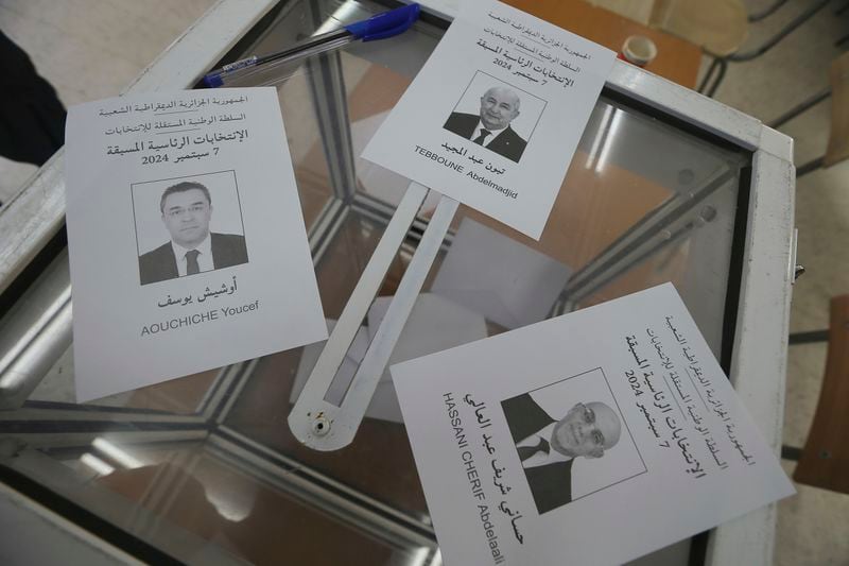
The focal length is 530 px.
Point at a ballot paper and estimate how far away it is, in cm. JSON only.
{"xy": [184, 237], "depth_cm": 34.0}
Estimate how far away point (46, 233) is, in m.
0.318
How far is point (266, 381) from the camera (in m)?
0.366
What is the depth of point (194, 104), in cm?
37.4
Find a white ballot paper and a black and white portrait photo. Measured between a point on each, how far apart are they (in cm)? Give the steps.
White ballot paper: pixel (583, 436), depth ≈ 32.5 cm
Black and white portrait photo: pixel (571, 440), depth ≈ 32.2 cm
Offset across the image ≈ 0.8 cm
Depth offset = 32.5 − 32.2 = 0.3 cm
Distance = √(offset across the image² + depth offset²) = √(0.8² + 0.3²) = 0.9 cm
